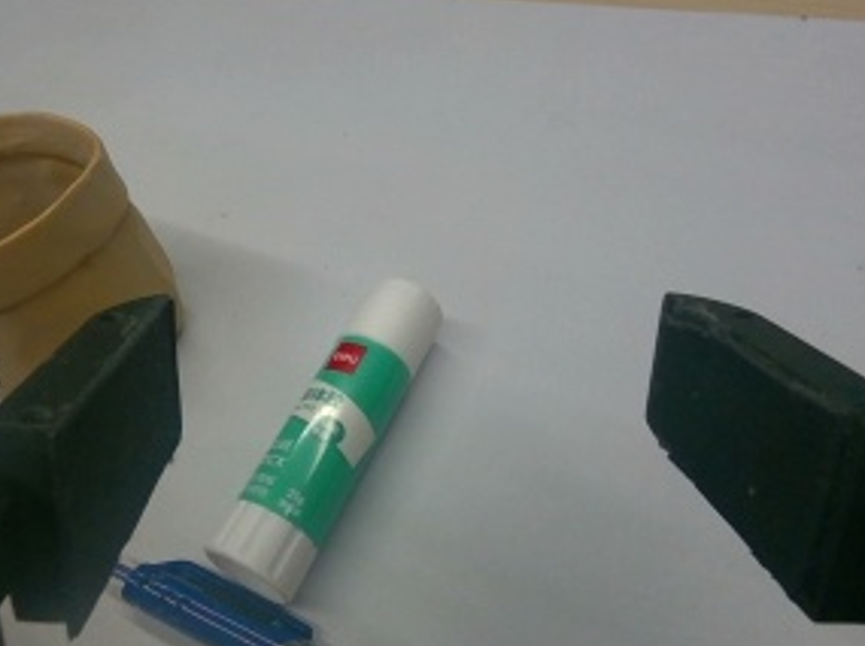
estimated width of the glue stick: 0.023 m
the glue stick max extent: 0.096 m
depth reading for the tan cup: 0.170 m
